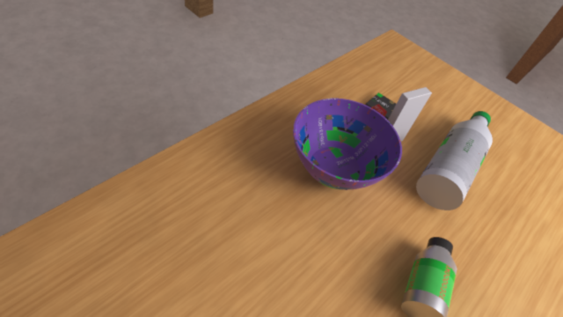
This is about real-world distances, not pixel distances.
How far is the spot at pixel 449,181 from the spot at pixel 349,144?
About 15.3 cm.
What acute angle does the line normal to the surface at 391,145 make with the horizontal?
About 19°.
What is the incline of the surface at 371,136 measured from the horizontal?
About 63°.
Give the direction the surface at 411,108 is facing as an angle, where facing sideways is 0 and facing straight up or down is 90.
About 0°.
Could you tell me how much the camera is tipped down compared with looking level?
About 51°.
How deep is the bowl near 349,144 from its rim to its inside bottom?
About 6.9 cm.
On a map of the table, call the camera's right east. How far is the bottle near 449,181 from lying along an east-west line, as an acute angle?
About 53°.
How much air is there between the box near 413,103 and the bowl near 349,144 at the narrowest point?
About 1.9 cm.
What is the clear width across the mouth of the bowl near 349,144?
About 14.6 cm.
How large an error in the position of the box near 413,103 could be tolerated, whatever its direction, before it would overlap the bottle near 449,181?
About 5.3 cm.
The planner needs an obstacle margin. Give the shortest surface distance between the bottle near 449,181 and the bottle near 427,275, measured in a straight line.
About 6.9 cm.
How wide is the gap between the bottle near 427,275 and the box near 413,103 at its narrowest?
About 17.2 cm.
